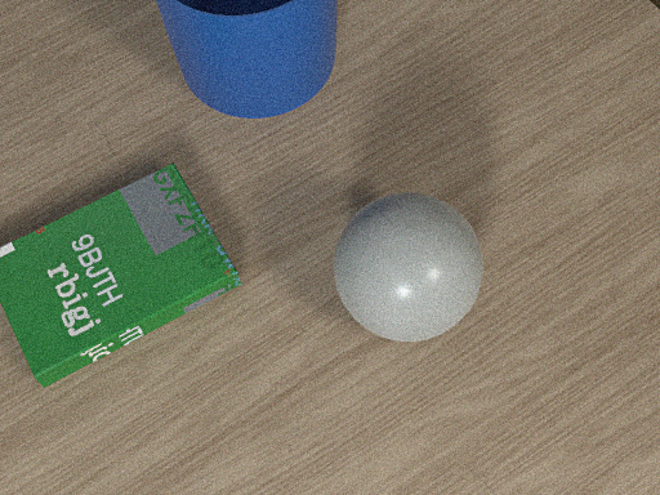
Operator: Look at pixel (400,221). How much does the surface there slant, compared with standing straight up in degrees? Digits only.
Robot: 77
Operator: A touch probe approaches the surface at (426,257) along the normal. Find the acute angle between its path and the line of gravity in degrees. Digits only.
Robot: 22
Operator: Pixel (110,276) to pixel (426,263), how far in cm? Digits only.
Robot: 13.1
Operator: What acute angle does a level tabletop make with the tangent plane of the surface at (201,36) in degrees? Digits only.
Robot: 89
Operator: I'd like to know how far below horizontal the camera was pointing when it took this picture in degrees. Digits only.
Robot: 63
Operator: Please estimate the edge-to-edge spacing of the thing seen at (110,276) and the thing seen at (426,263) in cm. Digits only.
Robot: 4.1
